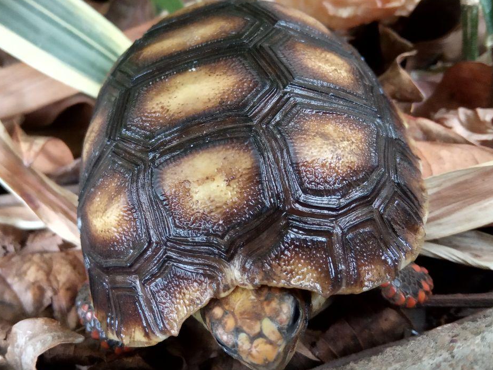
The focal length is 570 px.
Measure the surface at [226, 24] to the tortoise shell at [241, 170], straight line.
A: 0.106 meters
B: 0.049 meters
C: 0.502 meters
D: 0.231 meters
-> B
Measure the surface at [302, 201] to the surface at [142, 194], straight line.
A: 0.039 meters
B: 0.087 meters
C: 0.026 meters
D: 0.059 meters
-> A
Is the gap between the camera and the tortoise shell smaller than 0.08 meters?
A: No
B: Yes
-> A
